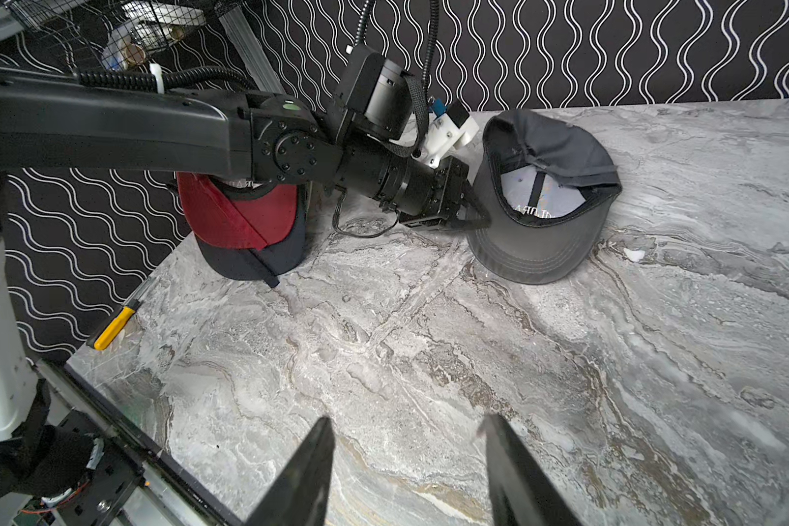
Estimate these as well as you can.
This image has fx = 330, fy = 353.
The strap at (418, 96) is located 29 centimeters from the end effector's fingertips.
